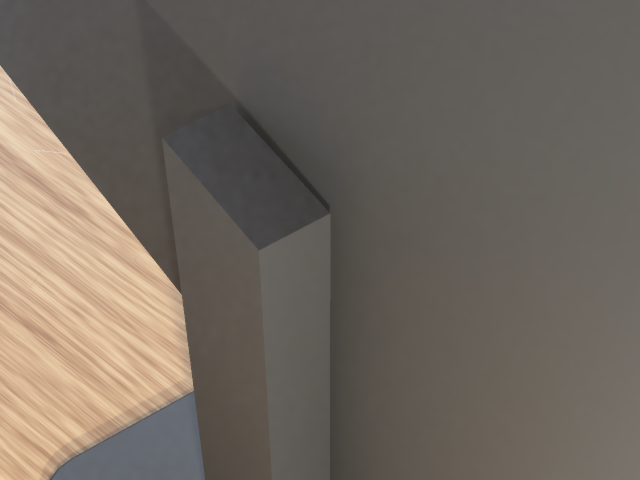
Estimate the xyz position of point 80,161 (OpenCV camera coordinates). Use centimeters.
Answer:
(-10.7, -3.5, 64.8)

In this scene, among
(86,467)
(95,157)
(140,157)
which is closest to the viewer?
(140,157)

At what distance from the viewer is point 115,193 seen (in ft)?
2.04

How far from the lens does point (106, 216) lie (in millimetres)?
795

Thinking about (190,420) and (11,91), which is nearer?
(190,420)

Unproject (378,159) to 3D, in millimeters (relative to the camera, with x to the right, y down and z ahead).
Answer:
(16, -21, 384)

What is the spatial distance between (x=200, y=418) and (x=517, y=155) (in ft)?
0.89

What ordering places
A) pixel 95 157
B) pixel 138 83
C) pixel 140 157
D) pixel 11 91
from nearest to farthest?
pixel 138 83 → pixel 140 157 → pixel 95 157 → pixel 11 91

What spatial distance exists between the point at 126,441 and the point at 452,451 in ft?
0.96

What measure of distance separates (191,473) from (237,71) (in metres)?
0.29

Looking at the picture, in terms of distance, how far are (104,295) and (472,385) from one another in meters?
0.39

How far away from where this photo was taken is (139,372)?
0.73m

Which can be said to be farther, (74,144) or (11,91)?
(11,91)

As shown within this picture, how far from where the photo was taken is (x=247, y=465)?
21.00 inches

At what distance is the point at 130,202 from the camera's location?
23.96 inches

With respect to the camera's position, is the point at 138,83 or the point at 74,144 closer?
the point at 138,83

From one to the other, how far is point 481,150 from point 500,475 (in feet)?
0.38

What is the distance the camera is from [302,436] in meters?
0.51

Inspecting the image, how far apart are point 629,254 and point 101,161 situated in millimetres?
356

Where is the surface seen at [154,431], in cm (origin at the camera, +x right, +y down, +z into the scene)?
(-7.9, 9.2, 69.4)

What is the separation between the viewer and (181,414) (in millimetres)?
700

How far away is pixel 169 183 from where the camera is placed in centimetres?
45.9

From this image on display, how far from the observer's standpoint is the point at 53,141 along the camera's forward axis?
32.74 inches
